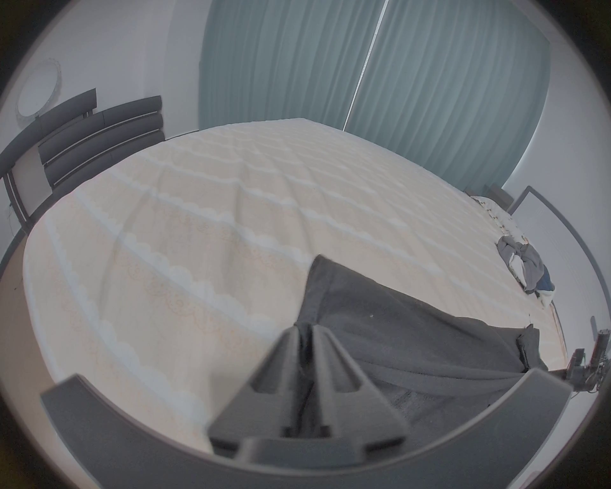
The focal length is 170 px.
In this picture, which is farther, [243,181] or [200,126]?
[200,126]

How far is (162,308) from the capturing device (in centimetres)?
9.7

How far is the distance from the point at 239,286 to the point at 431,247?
0.30 metres

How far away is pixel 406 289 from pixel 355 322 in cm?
8.8

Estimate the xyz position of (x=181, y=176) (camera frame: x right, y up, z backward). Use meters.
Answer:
(-0.202, 0.112, -0.220)

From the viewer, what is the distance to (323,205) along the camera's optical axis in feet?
0.79

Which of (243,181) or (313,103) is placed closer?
(243,181)

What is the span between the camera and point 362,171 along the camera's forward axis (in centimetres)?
40.4

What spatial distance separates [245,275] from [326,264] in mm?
77

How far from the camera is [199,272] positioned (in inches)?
4.98

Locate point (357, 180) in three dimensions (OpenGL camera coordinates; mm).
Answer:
(118, 144, -346)

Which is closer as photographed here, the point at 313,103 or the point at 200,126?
the point at 313,103

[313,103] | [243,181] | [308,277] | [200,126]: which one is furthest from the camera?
[200,126]

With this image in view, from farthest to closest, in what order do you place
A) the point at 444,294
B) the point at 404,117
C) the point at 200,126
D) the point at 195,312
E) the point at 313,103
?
1. the point at 200,126
2. the point at 313,103
3. the point at 404,117
4. the point at 444,294
5. the point at 195,312

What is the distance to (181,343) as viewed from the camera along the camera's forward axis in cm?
8.7

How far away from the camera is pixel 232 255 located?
0.483ft

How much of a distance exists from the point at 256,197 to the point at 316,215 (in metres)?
0.09

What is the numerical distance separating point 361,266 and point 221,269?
142 millimetres

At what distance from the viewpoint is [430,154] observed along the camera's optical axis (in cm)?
111.7

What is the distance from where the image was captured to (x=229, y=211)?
0.605ft

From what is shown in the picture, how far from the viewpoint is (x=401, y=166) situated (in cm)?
62.8

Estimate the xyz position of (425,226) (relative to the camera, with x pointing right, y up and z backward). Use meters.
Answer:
(0.247, 0.039, -0.292)

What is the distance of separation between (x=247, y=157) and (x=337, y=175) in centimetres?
19.5
